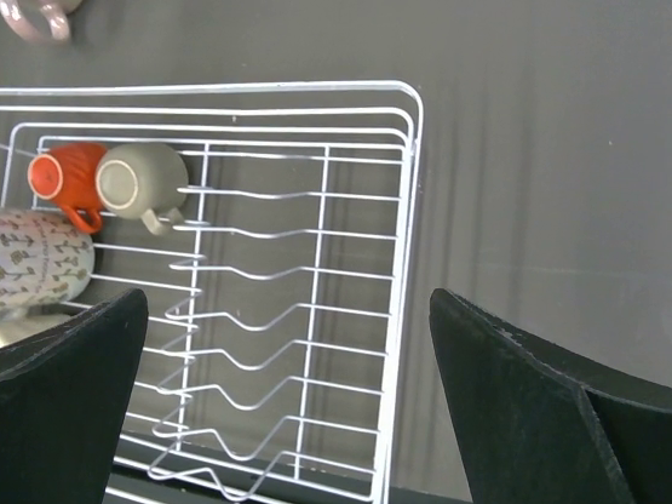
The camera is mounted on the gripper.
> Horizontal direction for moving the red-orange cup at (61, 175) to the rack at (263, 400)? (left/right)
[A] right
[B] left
A
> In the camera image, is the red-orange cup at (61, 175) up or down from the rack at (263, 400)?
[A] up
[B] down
A
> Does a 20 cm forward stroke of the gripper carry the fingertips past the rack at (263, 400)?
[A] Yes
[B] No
A
